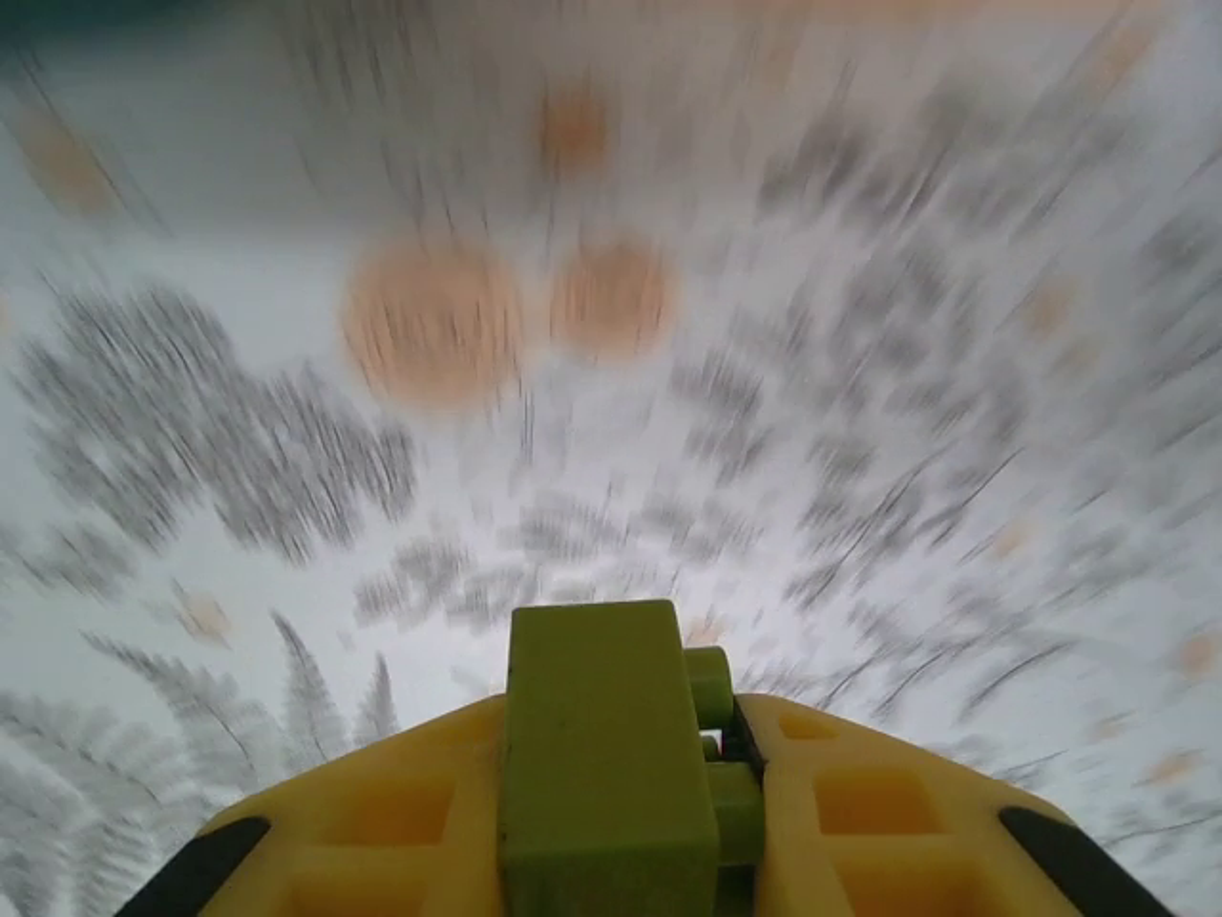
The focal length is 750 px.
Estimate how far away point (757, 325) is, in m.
0.19
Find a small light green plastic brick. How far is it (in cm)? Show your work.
Position in the image: (608, 822)
Edge pixels: (505, 759), (701, 759)
Size in the image = 701 - 505 = 196 px
Physical size ~ 1.9 cm
Distance = focal length * physical size / size in the image = 750 * 1.9 / 196 = 7.3 cm
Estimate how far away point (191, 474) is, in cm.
17.2
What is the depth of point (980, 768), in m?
0.24
